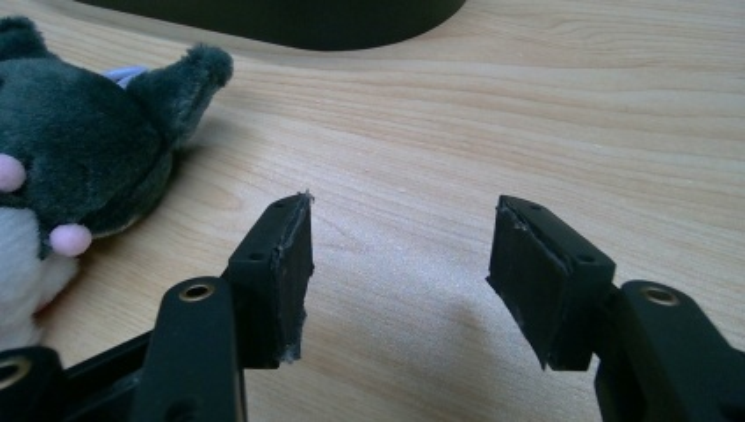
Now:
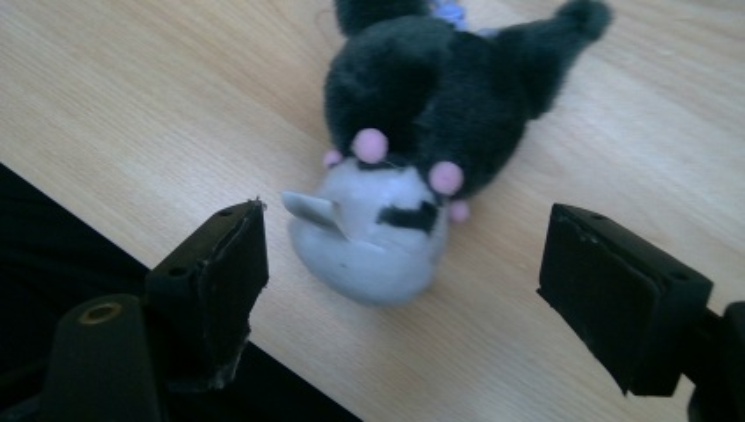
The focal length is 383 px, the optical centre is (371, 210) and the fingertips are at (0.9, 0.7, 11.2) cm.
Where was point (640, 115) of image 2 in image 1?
[315, 146]
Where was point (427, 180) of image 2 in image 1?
out of view
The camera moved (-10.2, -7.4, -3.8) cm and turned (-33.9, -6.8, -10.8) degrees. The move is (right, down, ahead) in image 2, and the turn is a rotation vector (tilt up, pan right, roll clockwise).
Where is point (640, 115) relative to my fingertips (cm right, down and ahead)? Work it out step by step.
Same point in image 1: (315, 146)
Lens distortion: small
Corrected for the turn = (315, 146) rotated by (33.9, 6.8, 10.8) degrees = (395, -158)
Shift in y = -158 - 115 = -273 px
Pixels from centre = -158 - 210 = -368 px
Depth = (focal length × move down - pixels from centre × move ahead) / shift = (383 × (-7.4) - (-368) × (-3.8)) / (-273) = (-2834.2 - 1398.4) / (-273) = -4232.6 / (-273) = 15.5 cm
Right of the camera = (x - centre x) × depth / focal length = (640 - 371) × 15.5 / 383 = 10.9 cm
Down from the camera = (y - centre y) × depth / focal length = (115 - 210) × 15.5 / 383 = -3.8 cm
Offset = (right, down, depth) - fingertips = (10.9, -3.8, 15.5) - (0.9, 0.7, 11.2) = (10.0, -4.5, 4.3) cm
Would the fingertips close on that exact spot? no
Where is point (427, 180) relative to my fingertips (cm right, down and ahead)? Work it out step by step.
Same point in image 1: out of view, so can't triangulate
Estimated depth ≈ 12.0 cm
Right of the camera = (x - centre x) × depth / focal length = (427 - 371) × 12.0 / 383 = 1.8 cm
Down from the camera = (y - centre y) × depth / focal length = (180 - 210) × 12.0 / 383 = -0.9 cm
Offset = (right, down, depth) - fingertips = (1.8, -0.9, 12.0) - (0.9, 0.7, 11.2) = (0.9, -1.6, 0.8) cm
Would the fingertips close on that exact spot? maybe
